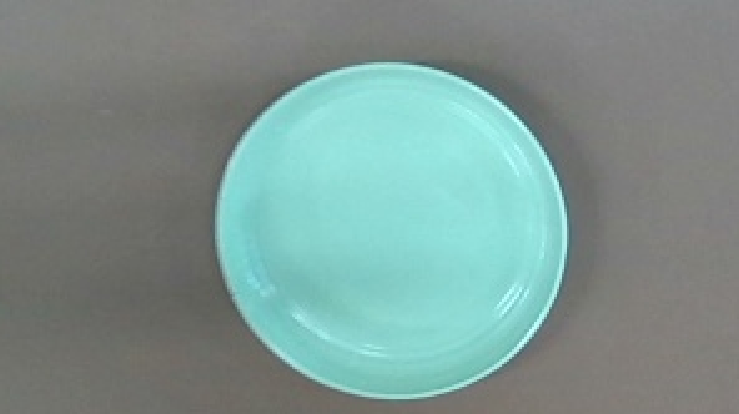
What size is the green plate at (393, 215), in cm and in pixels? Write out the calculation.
Real size ≈ 19.7 cm
Edges: (218, 230), (565, 230)
Size in the image = 565 - 218 = 347 px
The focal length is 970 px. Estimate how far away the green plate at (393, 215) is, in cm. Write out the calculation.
Distance from the camera = focal length × real size / size in the image = 970 × 19.7 / 347 = 55.1 cm
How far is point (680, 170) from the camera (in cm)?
56.0
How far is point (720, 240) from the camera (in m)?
0.572
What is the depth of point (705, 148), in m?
0.556
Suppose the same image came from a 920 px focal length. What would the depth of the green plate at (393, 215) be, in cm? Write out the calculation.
Distance from the camera = focal length × real size / size in the image = 920 × 19.7 / 347 = 52.2 cm
